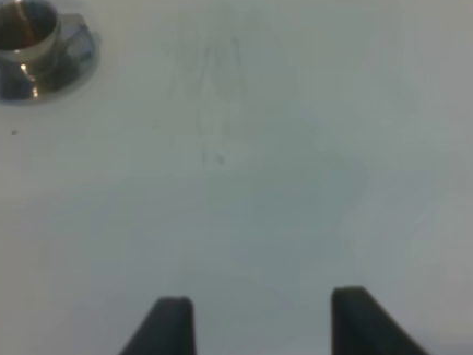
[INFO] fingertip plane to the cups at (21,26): 38.8 centimetres.
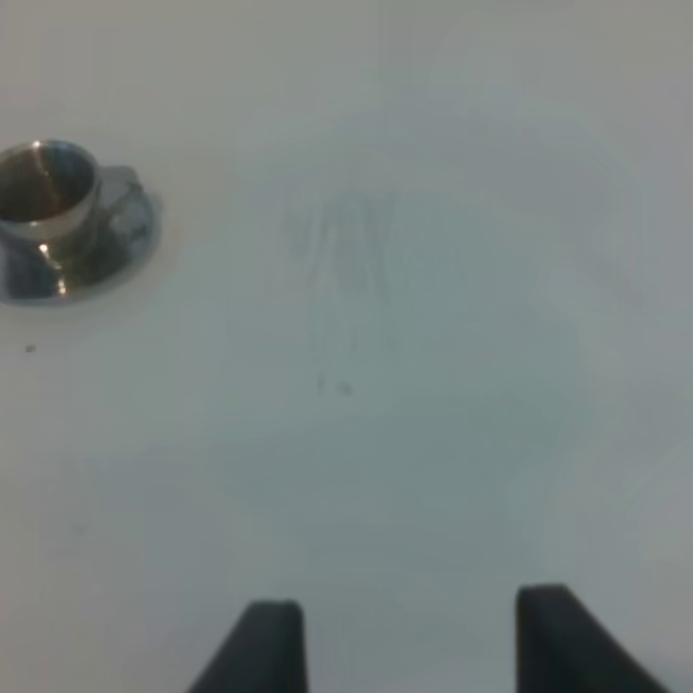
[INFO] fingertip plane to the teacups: 38.6 centimetres.
